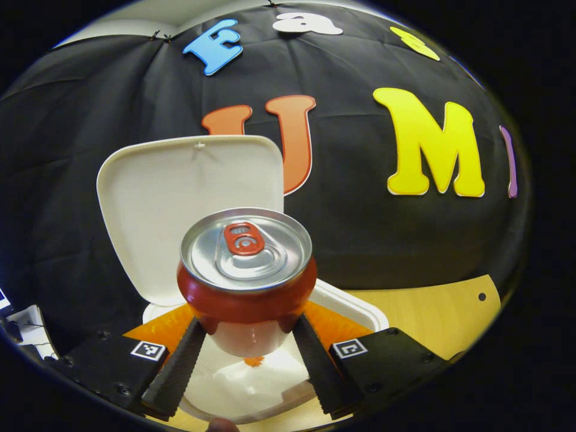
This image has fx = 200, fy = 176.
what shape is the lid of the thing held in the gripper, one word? round
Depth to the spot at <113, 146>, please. Approximately 38.0 centimetres.
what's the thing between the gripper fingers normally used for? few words holding a drink
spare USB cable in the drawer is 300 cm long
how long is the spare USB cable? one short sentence The spare USB cable is 300 cm long.
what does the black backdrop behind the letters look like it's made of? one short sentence It looks like it's made of fabric.
